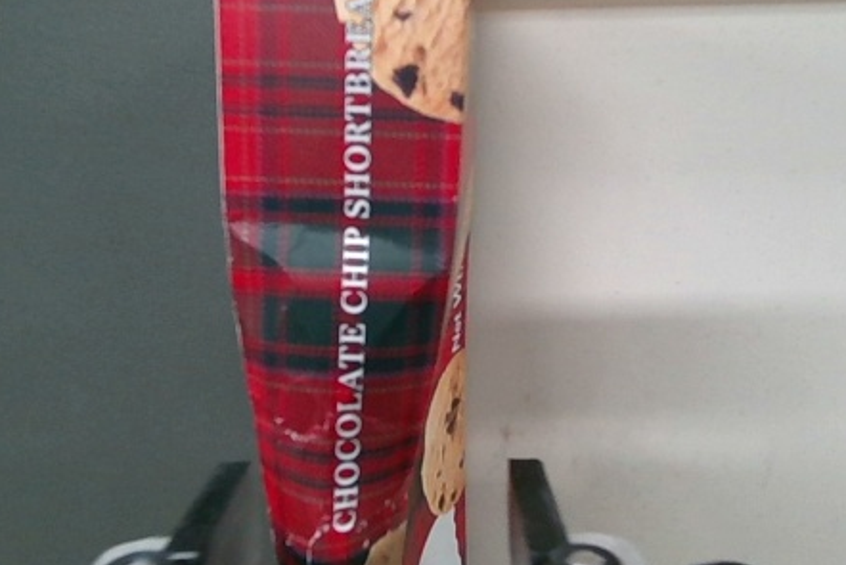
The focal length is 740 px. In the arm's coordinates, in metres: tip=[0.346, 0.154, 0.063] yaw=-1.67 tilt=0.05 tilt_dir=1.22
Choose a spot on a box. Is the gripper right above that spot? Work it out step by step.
Box: at (347, 255)
Spot straight below the gripper: (373, 483)
Error right in the picture ≈ 0.001 m
Error up in the picture ≈ 0.056 m
Picture right, in the arm's axes = (cos(yaw), sin(yaw)) = (cos(-1.67), sin(-1.67)) = (-0.099, -0.995)
Picture up, in the arm's axes = (-sin(yaw), cos(yaw)) = (0.995, -0.099)
Move = error right × picture right + error up × picture up = 0.001 × (-0.099, -0.995) + 0.056 × (0.995, -0.099) = (0.056, -0.007) m
Goal = tip + move = (0.346, 0.154) + (0.056, -0.007) = (0.402, 0.147) m
Length of the move = √(0.056² + (-0.007)²) = 0.056 m
Lined up (within 0.02 m)? 0.056 ≥ 0.02, so no
